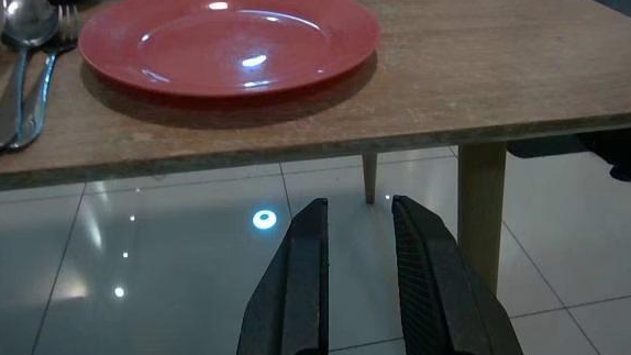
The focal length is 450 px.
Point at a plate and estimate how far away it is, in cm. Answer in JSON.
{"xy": [207, 39], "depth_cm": 34.8}
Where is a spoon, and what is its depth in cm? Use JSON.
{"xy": [31, 17], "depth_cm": 33.0}
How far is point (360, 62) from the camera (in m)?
0.290
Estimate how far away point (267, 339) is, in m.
0.068
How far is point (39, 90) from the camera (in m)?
0.280
